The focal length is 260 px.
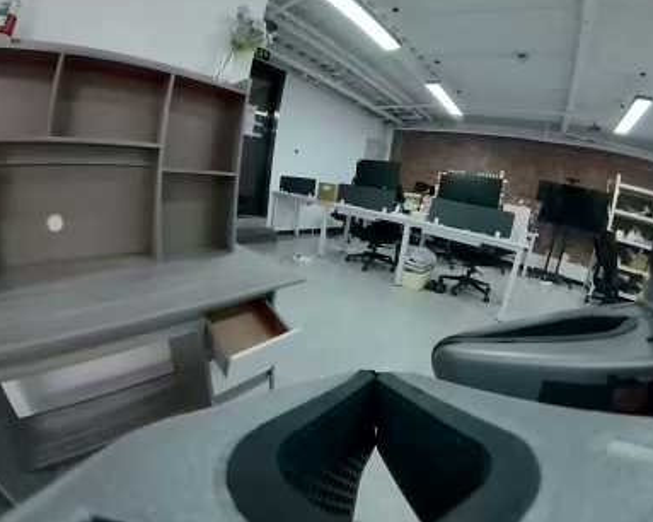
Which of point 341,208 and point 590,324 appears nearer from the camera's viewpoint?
point 590,324

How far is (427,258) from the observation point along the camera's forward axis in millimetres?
2707

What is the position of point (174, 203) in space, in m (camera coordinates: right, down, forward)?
(-0.532, -0.192, 0.850)

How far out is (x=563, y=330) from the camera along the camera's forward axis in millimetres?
87

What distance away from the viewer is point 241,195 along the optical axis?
3967 mm

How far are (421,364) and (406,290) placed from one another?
1250 mm

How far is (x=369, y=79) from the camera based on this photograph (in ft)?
11.640

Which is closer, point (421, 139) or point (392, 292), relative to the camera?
point (392, 292)

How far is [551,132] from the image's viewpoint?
3.451m

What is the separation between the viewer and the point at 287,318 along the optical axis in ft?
6.400

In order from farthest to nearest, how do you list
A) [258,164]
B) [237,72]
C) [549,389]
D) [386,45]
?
[258,164]
[386,45]
[237,72]
[549,389]

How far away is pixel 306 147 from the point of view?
14.323ft

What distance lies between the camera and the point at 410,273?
8.896 ft

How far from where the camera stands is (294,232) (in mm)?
4651

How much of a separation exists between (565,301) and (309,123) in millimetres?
4975

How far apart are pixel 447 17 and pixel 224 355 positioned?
3301mm

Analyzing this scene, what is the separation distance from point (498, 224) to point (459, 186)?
0.543 meters

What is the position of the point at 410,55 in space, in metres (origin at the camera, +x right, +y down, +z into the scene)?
(1.006, -2.744, 2.719)

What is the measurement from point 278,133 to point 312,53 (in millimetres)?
1355

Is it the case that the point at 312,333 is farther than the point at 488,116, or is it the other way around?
the point at 488,116

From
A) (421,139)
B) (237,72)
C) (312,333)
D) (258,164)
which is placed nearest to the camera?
(237,72)

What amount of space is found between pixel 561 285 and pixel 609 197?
6.145ft

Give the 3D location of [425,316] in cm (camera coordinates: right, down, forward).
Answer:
(85.6, 49.9, 212.6)
